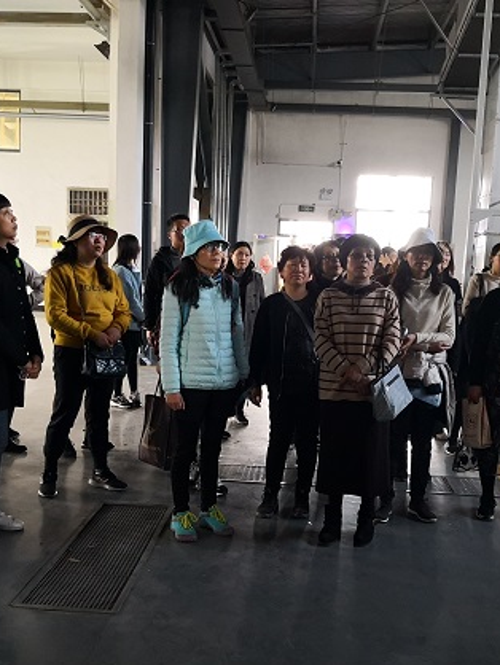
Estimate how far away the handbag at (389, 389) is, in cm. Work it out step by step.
Endpoints: (392, 365), (392, 420)
Actual size ~ 27.3 cm
Apparent size = 420 - 365 = 55 px
Focal length ~ 770 px
Distance from the camera = focal length * actual size / apparent size = 770 * 27.3 / 55 = 382.2 cm
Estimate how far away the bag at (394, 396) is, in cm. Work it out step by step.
Endpoints: (392, 366), (392, 420)
Actual size ~ 26.9 cm
Apparent size = 420 - 366 = 54 px
Distance from the camera = focal length * actual size / apparent size = 770 * 26.9 / 54 = 383.6 cm
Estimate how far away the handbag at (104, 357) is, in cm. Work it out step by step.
Endpoints: (83, 360), (125, 360)
Actual size ~ 24.5 cm
Apparent size = 125 - 83 = 42 px
Distance from the camera = focal length * actual size / apparent size = 770 * 24.5 / 42 = 449.2 cm
